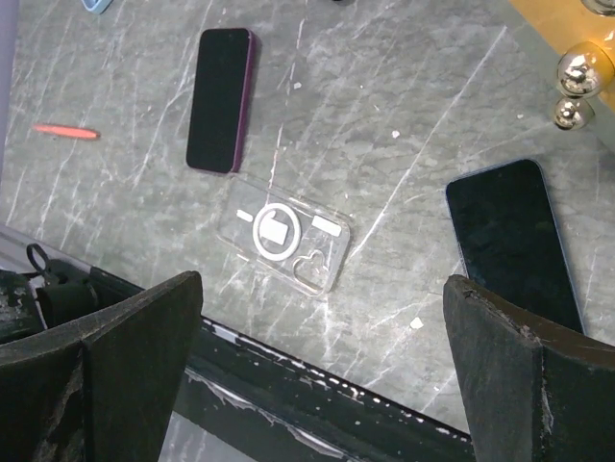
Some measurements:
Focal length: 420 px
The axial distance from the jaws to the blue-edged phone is 11.1 cm.
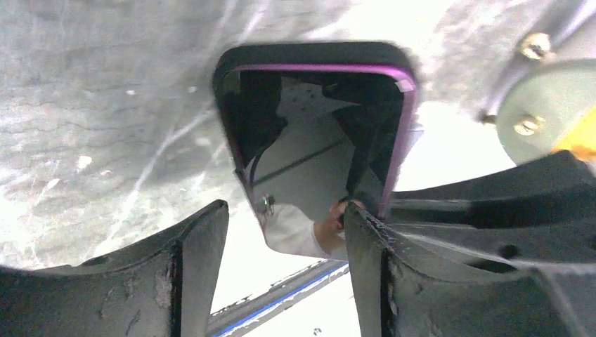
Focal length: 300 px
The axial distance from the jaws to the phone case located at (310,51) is 1.4 cm.
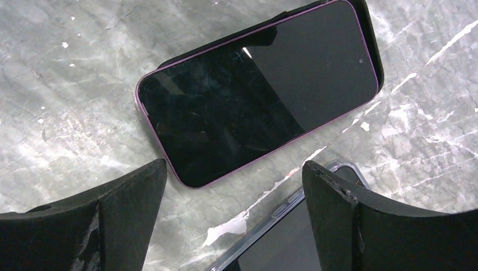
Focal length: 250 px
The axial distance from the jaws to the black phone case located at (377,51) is 7.3 cm.
